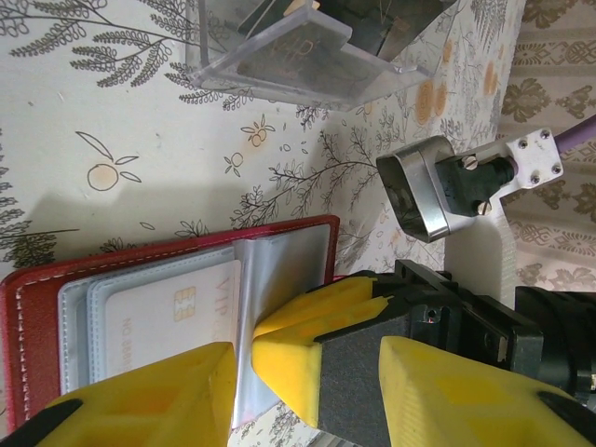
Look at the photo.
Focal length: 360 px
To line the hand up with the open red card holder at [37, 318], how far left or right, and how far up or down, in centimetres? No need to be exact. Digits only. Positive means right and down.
(-7, -1)
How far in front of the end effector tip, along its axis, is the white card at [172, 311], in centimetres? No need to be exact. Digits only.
3
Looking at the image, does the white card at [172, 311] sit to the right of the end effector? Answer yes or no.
no
